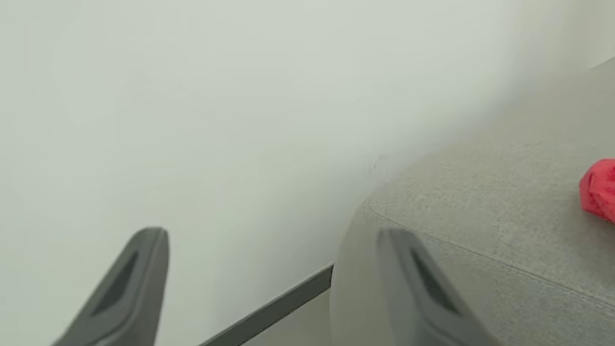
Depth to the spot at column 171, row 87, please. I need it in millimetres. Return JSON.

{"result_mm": 696}

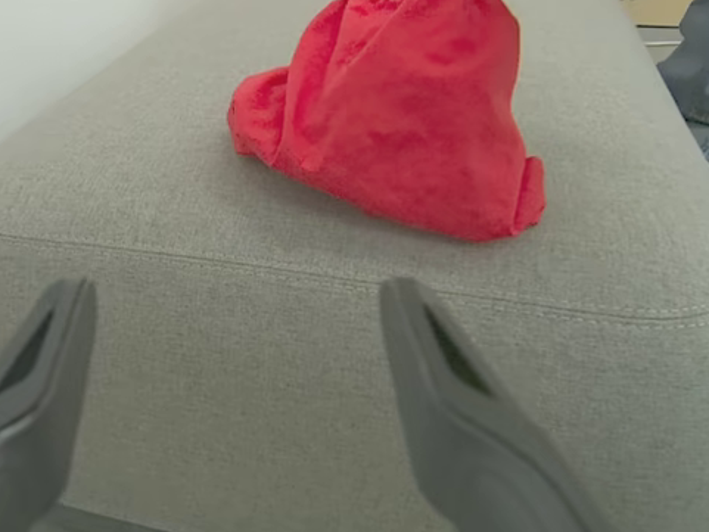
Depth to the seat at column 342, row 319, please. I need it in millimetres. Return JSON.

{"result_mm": 418}

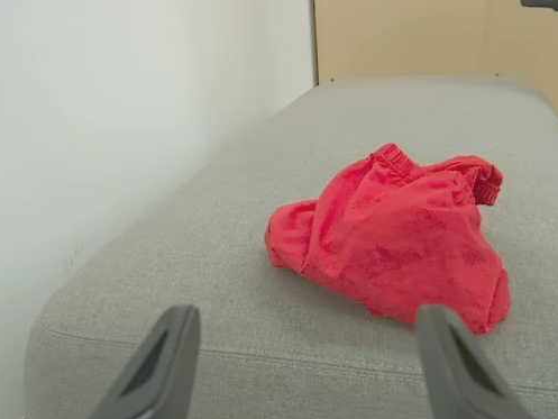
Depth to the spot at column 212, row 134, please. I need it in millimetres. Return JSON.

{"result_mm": 1331}

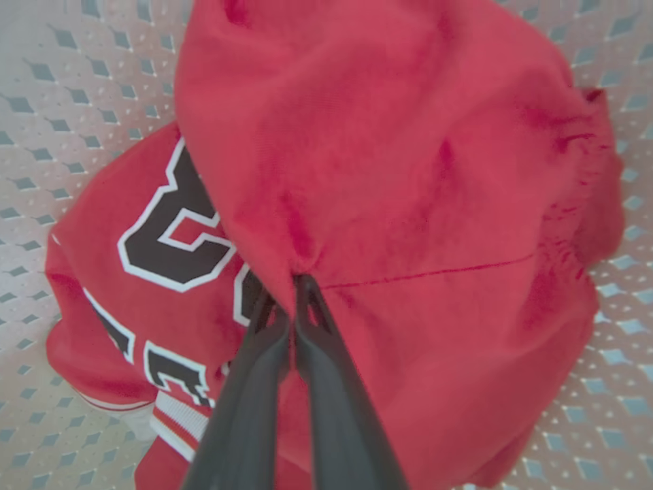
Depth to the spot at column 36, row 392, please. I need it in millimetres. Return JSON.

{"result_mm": 158}

